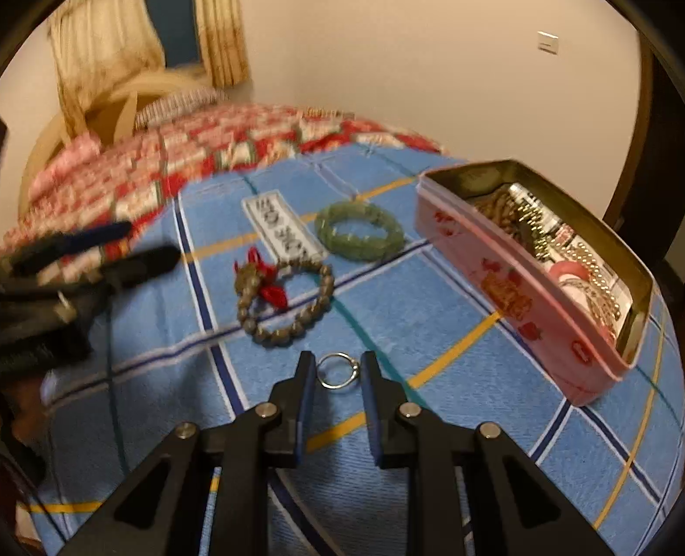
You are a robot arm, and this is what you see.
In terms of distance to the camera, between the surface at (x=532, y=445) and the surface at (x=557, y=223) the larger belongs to the surface at (x=557, y=223).
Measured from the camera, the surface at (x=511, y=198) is 20 centimetres away.
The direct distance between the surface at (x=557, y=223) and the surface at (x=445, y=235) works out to 15 centimetres.
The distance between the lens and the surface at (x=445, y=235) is 18 centimetres.
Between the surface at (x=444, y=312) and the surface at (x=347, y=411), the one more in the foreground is the surface at (x=347, y=411).
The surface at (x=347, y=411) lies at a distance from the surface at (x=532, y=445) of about 10 centimetres.
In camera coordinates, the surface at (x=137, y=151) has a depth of 64 centimetres.
